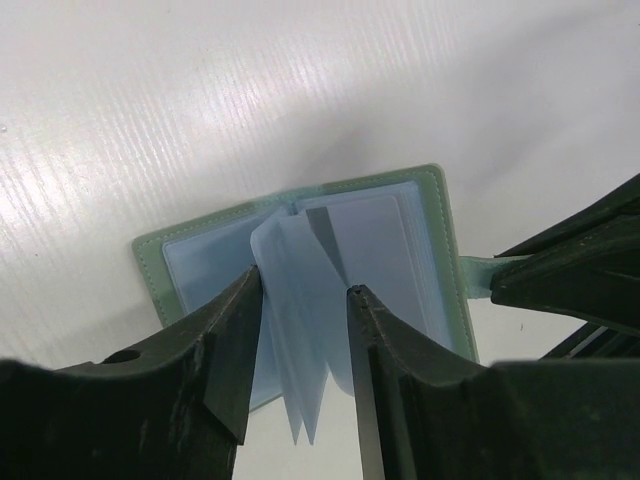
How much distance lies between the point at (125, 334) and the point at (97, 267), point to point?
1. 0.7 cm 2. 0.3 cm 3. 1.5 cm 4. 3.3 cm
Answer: 4
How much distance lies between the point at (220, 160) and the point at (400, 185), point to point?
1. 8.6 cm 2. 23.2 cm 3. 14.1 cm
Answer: 1
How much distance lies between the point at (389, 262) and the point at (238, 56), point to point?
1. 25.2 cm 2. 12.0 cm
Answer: 2
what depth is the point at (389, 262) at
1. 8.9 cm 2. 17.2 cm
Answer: 2
